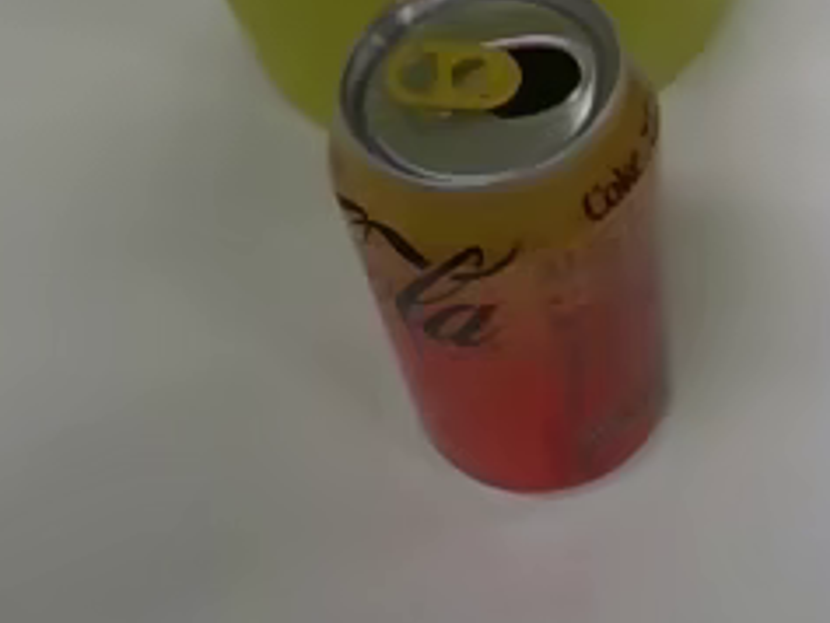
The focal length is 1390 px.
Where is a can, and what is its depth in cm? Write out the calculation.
Pixel: (506, 239)
Edges: (353, 236), (657, 229)
Apparent span = √((657 - 353)² + (236 - 229)²) = 304 px
Real span ≈ 5.9 cm
Depth = focal length × real span / apparent span = 1390 × 5.9 / 304 = 27.0 cm
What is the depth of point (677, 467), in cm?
33.4
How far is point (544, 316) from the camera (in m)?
0.268
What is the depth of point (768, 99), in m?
0.382
